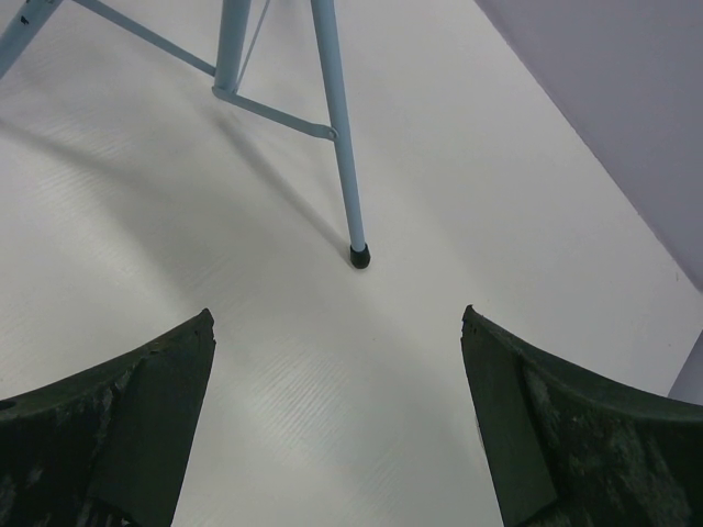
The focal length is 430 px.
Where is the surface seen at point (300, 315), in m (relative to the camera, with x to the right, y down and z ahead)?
(-0.050, 0.046, 0.402)

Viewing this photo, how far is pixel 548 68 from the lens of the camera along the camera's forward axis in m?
0.579

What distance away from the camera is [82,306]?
13.47 inches

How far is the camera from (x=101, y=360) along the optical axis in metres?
0.339

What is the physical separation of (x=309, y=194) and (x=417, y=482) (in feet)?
0.975

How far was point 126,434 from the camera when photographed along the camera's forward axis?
9.1 cm

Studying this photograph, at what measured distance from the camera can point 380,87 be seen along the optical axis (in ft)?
1.625

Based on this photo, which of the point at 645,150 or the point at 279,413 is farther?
the point at 645,150

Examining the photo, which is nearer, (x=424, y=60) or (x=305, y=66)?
(x=305, y=66)

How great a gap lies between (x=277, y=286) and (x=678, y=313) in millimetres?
554

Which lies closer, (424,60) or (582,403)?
(582,403)

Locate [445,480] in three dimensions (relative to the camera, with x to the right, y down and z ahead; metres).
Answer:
(0.088, 0.208, 0.416)

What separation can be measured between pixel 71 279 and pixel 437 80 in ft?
1.469

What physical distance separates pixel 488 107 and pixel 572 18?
0.470ft

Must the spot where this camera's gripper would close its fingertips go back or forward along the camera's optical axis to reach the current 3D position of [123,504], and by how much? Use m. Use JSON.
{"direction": "back", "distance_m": 0.060}

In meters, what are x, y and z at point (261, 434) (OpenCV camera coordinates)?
(-0.079, 0.144, 0.368)

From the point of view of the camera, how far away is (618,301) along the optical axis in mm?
552

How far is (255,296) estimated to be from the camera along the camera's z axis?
1.285ft

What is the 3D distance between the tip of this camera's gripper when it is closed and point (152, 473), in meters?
0.070

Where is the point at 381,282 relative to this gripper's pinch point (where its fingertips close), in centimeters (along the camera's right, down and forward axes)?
(3.4, -0.3, 29.0)

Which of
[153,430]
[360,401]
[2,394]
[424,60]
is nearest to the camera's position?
[153,430]

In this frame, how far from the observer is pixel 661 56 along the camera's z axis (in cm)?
48.2

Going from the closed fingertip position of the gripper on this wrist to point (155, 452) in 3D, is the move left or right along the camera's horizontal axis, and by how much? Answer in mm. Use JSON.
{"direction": "left", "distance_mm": 42}

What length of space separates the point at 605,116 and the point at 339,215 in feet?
1.296

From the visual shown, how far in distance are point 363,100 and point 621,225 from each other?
39.3 centimetres

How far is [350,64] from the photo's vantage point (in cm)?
48.9

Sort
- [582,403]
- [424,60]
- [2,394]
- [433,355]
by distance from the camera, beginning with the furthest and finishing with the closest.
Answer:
[424,60], [433,355], [2,394], [582,403]
